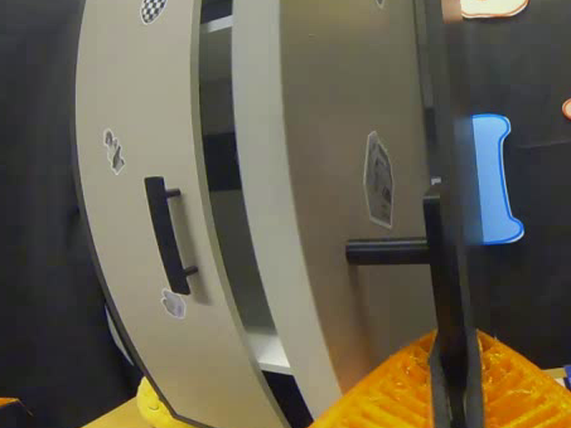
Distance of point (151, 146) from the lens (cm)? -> approximately 19.8 centimetres
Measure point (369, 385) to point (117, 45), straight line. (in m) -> approximately 0.220 metres
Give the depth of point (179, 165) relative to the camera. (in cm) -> approximately 19.3 centimetres
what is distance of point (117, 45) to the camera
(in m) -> approximately 0.201 metres
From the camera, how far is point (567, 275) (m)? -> approximately 0.739 metres
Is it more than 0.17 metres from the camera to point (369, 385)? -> nope
